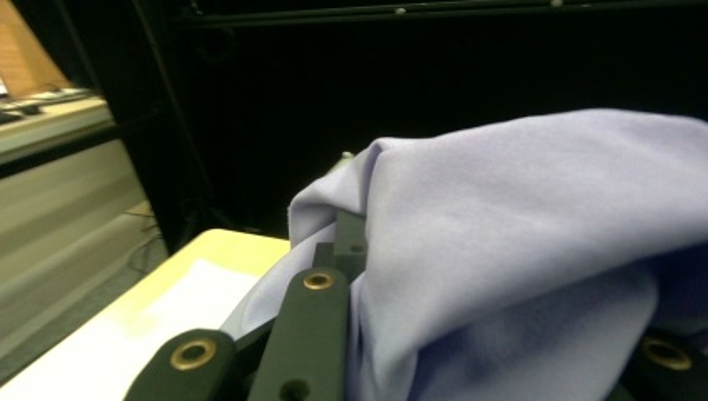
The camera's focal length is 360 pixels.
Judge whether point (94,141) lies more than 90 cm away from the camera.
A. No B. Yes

B.

